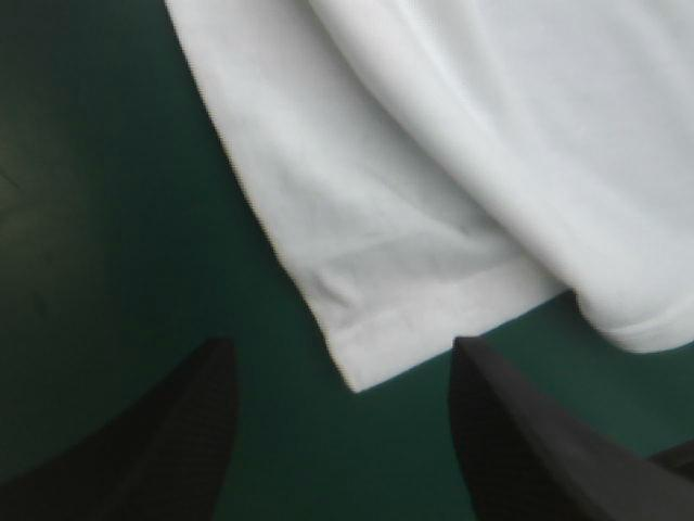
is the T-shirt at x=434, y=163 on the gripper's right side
yes
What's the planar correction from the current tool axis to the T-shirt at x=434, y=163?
3.0 cm to the right; 3.1 cm up
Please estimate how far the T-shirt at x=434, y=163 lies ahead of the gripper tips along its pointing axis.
7.4 cm
